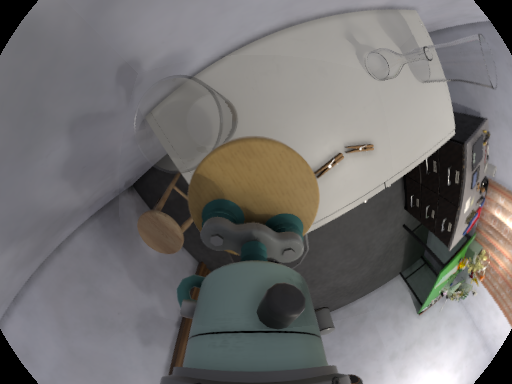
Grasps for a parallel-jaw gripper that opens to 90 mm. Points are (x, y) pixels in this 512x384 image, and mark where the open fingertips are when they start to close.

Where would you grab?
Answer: [[410, 43], [419, 68]]

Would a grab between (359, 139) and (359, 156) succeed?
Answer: Yes

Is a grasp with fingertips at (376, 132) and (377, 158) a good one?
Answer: No

